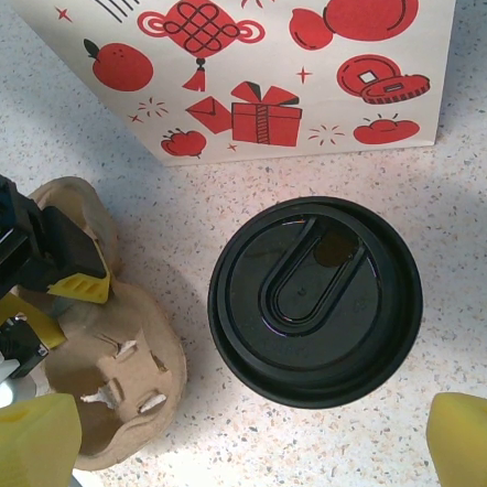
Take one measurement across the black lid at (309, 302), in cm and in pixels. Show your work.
Real span ~ 8.6 cm
Endpoints: (208, 302), (421, 302)
Span in the image = 421 - 208 = 213 px
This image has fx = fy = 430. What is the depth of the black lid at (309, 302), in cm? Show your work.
Distance = focal length * real span / span in the image = 430 * 8.6 / 213 = 17.4 cm
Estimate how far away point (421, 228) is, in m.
0.28
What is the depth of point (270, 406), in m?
0.28
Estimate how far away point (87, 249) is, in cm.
27.0
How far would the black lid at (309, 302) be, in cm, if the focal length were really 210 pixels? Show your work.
Distance = focal length * real span / span in the image = 210 * 8.6 / 213 = 8.5 cm
